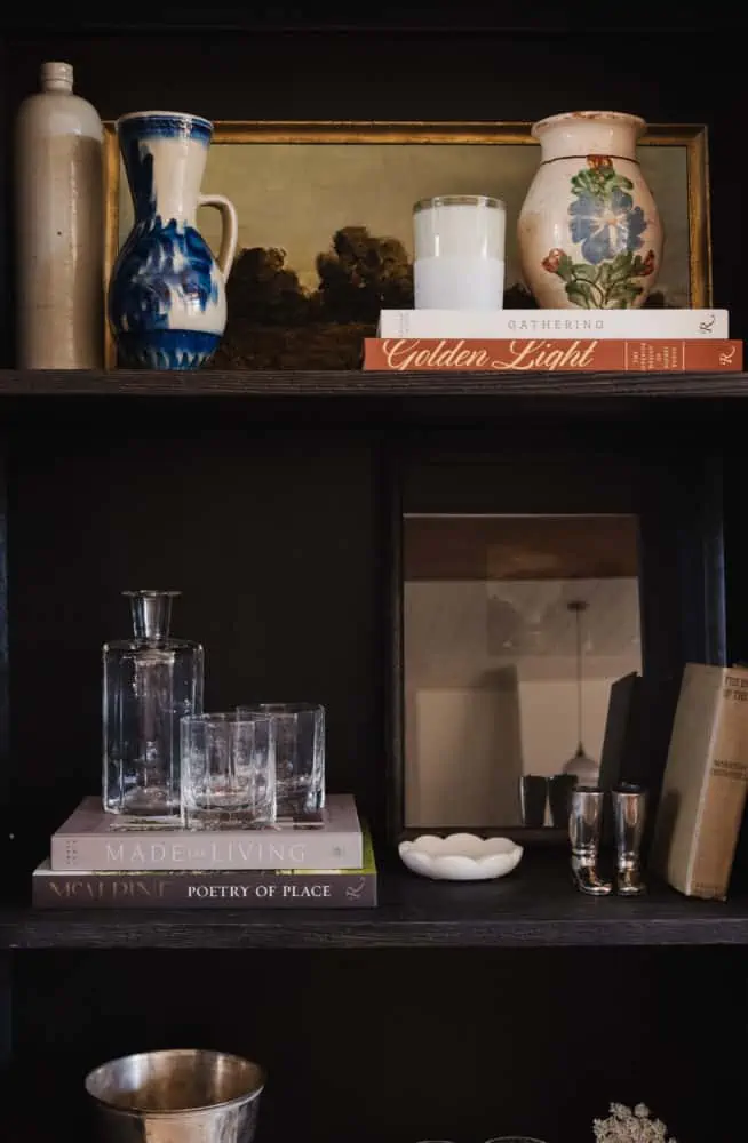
How long is the ceramic vase with floral design from one end to the other? Answer: 0.17 m
Do you know how wide the tan stoneware bottle is? Answer: 0.07 m
What's the actual width across the blue and white ceramic pitcher? Answer: 0.10 m
Could you tell me the width of the ceramic vase with floral design? Answer: 0.12 m
